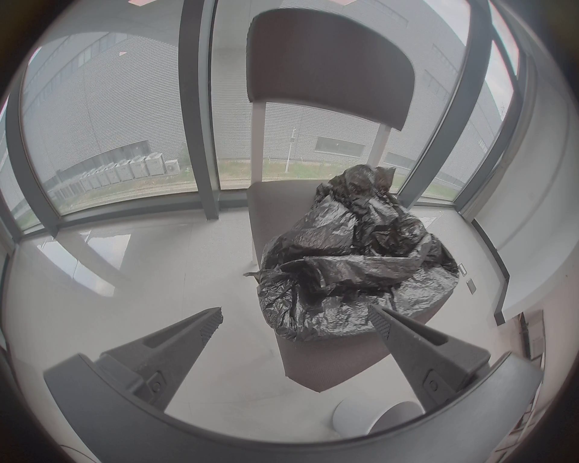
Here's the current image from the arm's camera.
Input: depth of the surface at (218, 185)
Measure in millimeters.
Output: Around 802 mm.
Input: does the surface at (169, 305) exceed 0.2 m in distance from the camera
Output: Yes
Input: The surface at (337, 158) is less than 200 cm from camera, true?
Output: Yes
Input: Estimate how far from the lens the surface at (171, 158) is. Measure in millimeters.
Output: Roughly 601 mm.
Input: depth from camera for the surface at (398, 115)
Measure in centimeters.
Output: 27.2 cm, roughly.
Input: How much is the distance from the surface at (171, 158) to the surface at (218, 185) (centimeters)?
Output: Somewhere around 28.9 cm.
